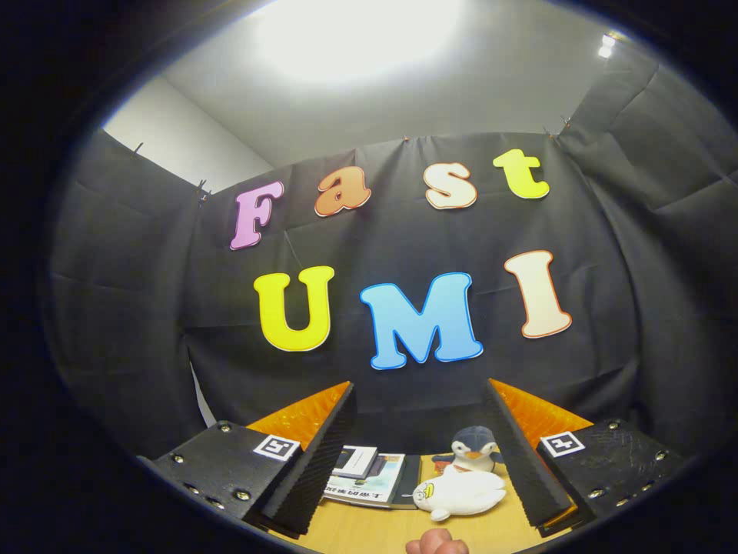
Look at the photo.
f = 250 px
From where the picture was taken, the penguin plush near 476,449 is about 34.9 centimeters away.
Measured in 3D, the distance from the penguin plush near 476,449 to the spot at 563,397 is 40.5 centimeters.
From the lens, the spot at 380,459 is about 51.0 centimeters away.
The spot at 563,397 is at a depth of 50.5 centimeters.
